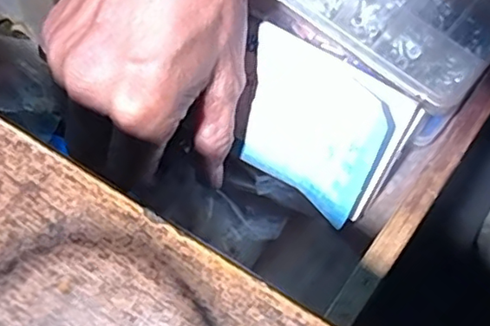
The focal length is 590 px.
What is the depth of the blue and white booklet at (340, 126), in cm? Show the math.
Endpoints: (253, 37), (413, 132)
Actual span ≈ 9.6 cm
Span in pixels = √((413 − 253)² + (132 − 37)²) = 186 px
Distance = focal length × actual span ÷ span in pixels = 590 × 9.6 ÷ 186 = 30.5 cm
